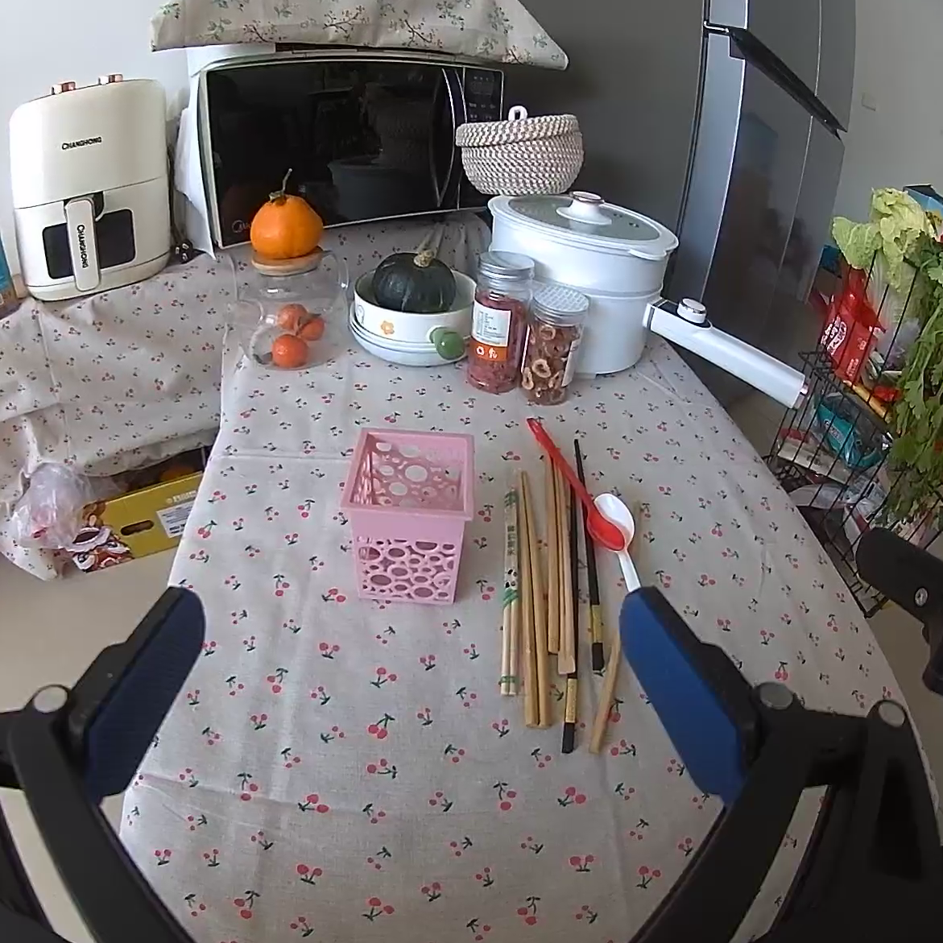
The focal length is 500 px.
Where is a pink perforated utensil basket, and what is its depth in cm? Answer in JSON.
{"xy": [393, 510], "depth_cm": 27.9}
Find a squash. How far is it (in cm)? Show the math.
Pixel: (407, 281)
Edges: (371, 281), (455, 281)
Size in the image = 455 - 371 = 84 px
Actual size ≈ 9.7 cm
Distance = focal length · actual size / size in the image = 500 · 9.7 / 84 = 57.7 cm
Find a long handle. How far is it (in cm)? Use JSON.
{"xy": [80, 216], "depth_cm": 43.4}
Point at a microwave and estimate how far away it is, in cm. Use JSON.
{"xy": [357, 128], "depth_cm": 55.8}
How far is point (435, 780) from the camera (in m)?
0.24
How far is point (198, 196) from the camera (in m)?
0.54
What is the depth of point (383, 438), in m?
0.34
